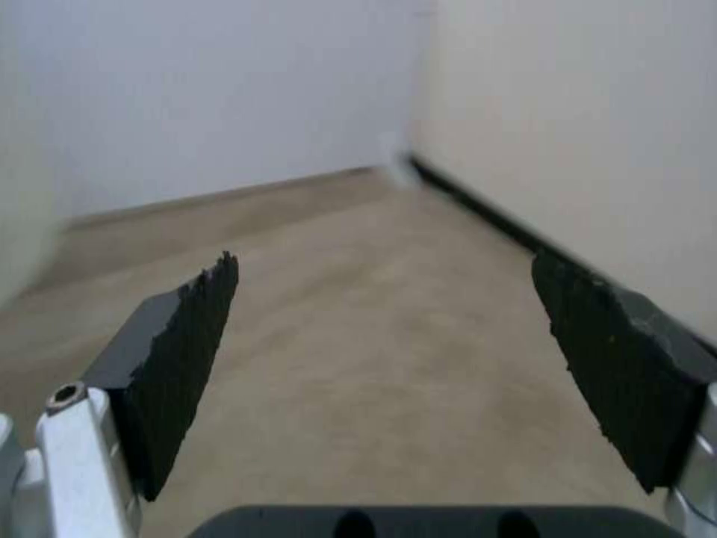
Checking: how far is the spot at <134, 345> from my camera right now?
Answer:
8.0 cm
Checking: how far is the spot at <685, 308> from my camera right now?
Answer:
78.8 cm
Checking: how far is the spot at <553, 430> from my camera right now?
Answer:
58.0 cm
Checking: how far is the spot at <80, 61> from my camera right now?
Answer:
59.6 cm
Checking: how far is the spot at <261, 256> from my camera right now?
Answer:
74.4 cm
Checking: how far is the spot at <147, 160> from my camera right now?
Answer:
72.1 cm
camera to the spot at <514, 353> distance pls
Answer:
69.5 cm
